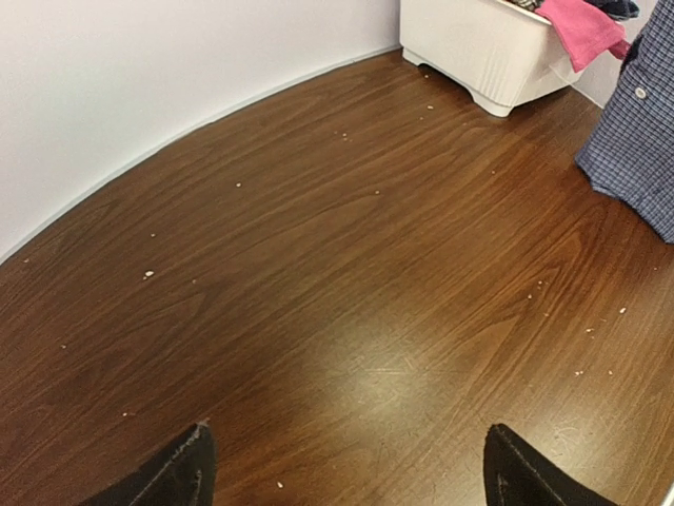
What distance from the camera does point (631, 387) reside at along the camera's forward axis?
0.265 m

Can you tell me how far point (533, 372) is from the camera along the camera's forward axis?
0.279 m

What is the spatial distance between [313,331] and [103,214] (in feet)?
0.989

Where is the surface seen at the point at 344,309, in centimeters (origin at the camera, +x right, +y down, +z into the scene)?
(-0.1, 4.0, 31.0)

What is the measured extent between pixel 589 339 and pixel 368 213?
26.4 centimetres

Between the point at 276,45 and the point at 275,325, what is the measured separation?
0.392m

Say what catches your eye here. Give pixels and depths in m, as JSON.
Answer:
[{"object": "wood-grain table", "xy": [317, 265], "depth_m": 0.331}]

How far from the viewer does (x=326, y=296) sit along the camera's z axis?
1.035 feet

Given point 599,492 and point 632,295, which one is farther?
point 632,295

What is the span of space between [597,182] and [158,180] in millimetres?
570

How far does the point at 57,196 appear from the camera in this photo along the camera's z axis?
1.212ft

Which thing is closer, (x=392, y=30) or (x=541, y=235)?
(x=541, y=235)

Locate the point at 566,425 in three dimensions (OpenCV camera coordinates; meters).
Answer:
(0.197, 0.145, 0.253)

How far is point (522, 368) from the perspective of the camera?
0.922 feet

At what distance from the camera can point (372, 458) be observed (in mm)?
248

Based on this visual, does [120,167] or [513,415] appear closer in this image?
[513,415]

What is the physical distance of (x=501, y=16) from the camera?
0.323m

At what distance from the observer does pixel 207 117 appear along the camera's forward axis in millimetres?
444
